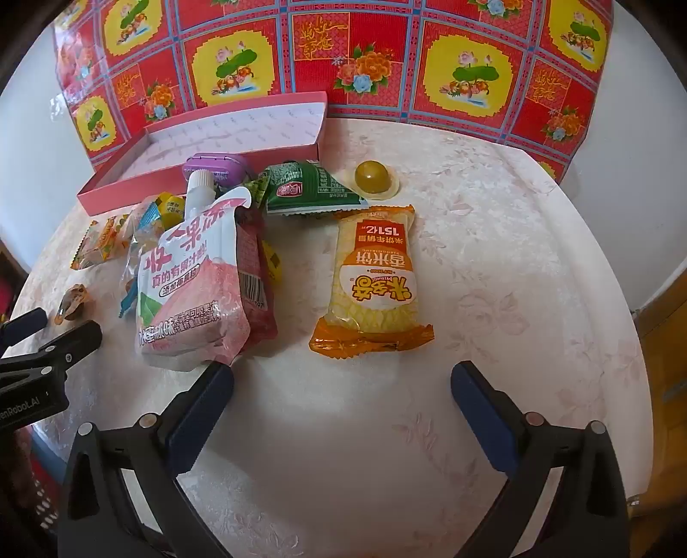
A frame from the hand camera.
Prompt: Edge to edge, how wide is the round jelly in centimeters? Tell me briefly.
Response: About 2.6 centimeters.

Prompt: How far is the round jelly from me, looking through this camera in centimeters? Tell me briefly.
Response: About 17.7 centimeters from the camera.

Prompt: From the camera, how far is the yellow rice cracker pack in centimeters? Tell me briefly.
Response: 10.7 centimeters.

